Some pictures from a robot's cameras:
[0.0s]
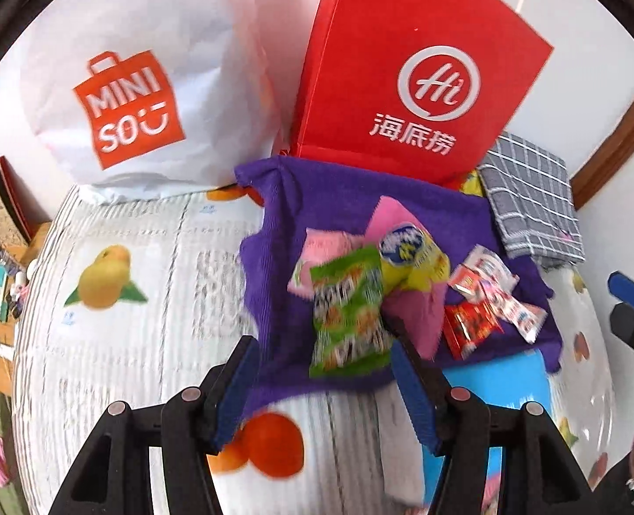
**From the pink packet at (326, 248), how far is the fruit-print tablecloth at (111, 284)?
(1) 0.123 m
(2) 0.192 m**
2

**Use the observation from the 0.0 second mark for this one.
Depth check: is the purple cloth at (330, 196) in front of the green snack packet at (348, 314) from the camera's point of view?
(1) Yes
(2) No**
2

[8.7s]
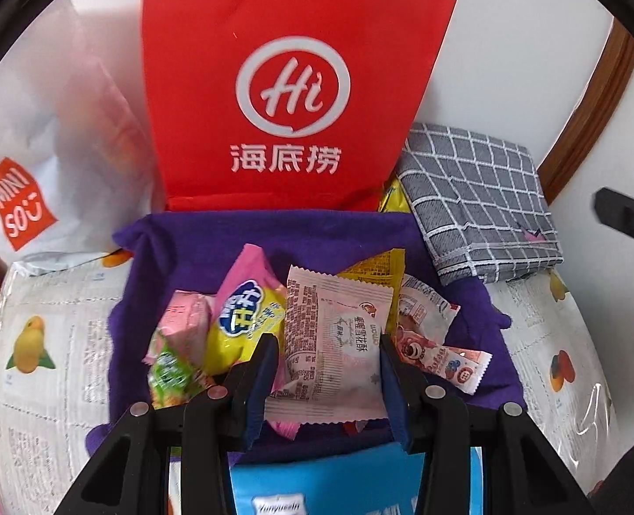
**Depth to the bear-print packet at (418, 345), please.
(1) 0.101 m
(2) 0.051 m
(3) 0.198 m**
3

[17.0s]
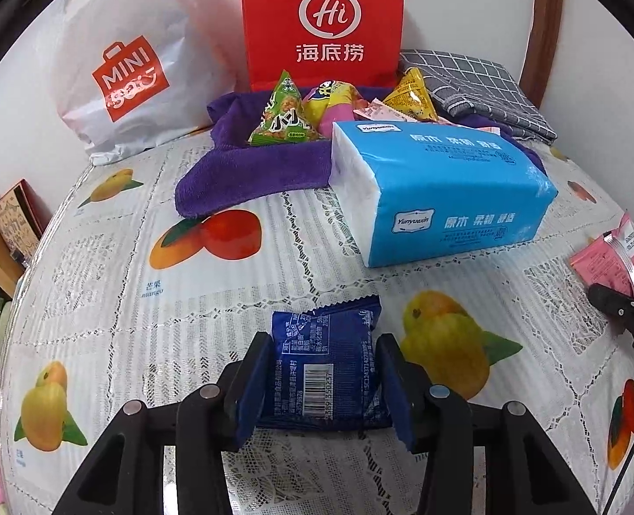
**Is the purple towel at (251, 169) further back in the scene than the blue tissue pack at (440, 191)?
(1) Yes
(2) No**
1

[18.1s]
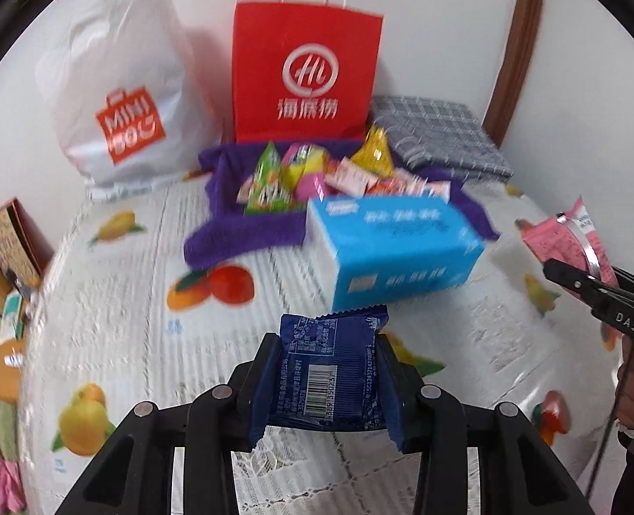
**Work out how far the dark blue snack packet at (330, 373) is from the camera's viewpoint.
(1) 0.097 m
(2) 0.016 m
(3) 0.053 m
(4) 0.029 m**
1

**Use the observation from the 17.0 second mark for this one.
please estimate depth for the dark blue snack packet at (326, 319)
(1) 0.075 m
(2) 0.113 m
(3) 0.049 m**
2

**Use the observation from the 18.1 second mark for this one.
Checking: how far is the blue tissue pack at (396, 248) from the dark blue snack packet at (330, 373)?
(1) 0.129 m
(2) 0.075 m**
1

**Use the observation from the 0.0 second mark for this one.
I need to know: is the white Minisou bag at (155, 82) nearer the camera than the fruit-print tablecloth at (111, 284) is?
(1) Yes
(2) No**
1

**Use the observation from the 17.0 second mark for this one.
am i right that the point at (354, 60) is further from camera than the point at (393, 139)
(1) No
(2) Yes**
2

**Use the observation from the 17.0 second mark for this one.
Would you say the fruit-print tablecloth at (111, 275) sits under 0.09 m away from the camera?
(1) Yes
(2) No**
2

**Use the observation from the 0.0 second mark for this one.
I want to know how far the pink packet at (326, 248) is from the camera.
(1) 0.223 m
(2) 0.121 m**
1

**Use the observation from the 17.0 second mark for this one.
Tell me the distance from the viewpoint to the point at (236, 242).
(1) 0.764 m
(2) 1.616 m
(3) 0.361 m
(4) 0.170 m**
4

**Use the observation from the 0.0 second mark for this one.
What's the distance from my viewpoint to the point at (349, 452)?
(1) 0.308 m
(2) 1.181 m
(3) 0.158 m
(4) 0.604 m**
3

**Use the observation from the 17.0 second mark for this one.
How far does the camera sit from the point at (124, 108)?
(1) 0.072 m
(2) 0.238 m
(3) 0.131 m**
2

